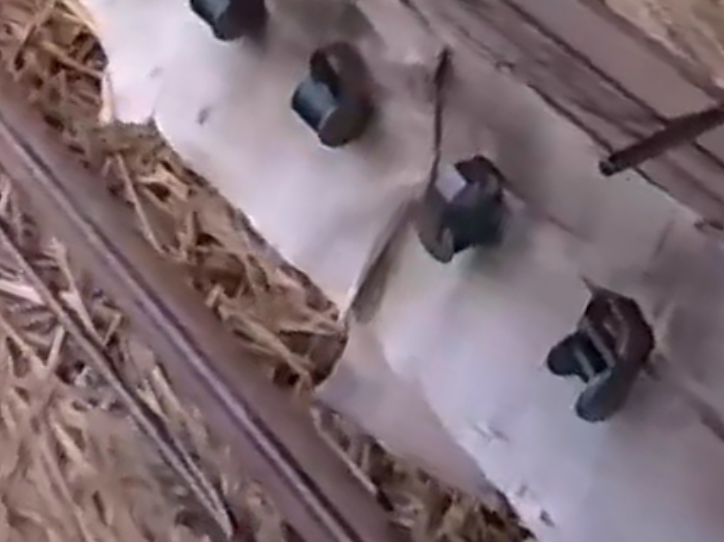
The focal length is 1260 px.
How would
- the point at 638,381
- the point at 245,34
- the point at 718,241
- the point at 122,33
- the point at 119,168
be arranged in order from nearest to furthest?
the point at 718,241, the point at 638,381, the point at 245,34, the point at 122,33, the point at 119,168

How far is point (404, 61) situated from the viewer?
921 mm

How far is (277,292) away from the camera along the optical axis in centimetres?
166.8

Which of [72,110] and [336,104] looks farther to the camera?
[72,110]

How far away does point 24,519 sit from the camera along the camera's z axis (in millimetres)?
1425

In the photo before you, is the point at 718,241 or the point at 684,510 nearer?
the point at 718,241

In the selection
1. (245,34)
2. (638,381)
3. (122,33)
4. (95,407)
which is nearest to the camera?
(638,381)

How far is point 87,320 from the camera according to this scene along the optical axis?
160.0 cm

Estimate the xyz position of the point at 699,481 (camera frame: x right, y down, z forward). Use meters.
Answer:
(0.213, 0.133, 0.871)

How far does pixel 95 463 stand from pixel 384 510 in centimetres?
33.8

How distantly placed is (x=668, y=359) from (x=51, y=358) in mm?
923

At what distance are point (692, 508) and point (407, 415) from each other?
0.234m

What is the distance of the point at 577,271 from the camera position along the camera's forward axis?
883 mm

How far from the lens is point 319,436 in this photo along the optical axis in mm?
1494

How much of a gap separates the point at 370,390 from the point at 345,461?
40.8cm

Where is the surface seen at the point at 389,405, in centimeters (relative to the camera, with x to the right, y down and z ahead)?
(2.0, 10.7, 104.5)

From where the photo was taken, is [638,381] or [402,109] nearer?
[638,381]

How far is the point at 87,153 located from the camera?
174.2 cm

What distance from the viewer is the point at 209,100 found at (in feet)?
3.926

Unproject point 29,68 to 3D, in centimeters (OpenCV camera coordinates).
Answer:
(-47.6, -29.0, 175.8)

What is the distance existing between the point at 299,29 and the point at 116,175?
73.7cm

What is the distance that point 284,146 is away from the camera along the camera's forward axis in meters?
1.154

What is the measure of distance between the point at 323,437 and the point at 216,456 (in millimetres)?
130
